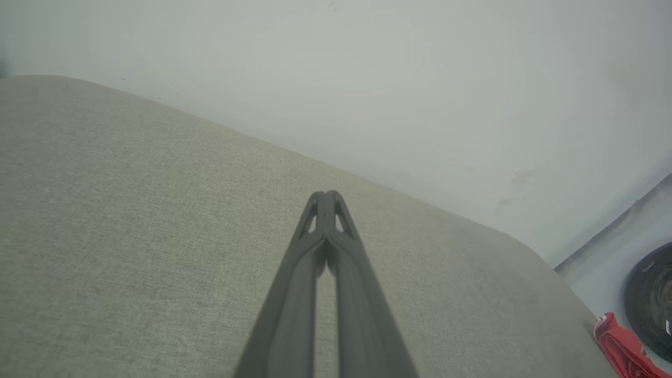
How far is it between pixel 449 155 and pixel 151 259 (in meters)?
0.73

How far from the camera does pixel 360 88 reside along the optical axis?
2.029 ft

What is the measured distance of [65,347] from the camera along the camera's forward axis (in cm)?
13.6

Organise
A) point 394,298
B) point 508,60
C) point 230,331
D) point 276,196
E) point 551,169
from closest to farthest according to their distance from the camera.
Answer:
point 230,331
point 394,298
point 276,196
point 508,60
point 551,169

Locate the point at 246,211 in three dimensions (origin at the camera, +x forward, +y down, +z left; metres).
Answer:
(0.282, 0.035, 0.097)

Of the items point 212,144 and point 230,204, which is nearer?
point 230,204

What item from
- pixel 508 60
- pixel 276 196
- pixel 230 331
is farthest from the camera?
pixel 508 60

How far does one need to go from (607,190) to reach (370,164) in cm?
87.2

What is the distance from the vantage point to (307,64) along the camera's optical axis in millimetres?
582

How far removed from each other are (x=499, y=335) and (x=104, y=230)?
0.42 metres

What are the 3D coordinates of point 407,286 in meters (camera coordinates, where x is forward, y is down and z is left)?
(0.295, 0.123, -0.083)

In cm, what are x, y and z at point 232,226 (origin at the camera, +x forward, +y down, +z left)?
(25.7, 4.6, 10.2)

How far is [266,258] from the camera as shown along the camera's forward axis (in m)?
0.24

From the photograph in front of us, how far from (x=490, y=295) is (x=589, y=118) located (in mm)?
717

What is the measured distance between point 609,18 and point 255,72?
862mm

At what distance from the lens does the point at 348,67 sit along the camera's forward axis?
59.2 centimetres

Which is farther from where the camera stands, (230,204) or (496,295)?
(496,295)

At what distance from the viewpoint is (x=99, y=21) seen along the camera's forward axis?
1.672ft

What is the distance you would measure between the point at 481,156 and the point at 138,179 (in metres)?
0.80

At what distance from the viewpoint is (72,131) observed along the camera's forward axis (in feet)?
0.89

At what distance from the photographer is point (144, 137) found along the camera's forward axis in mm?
315

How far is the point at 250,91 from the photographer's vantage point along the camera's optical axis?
604 mm

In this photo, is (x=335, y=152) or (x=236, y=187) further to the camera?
(x=335, y=152)
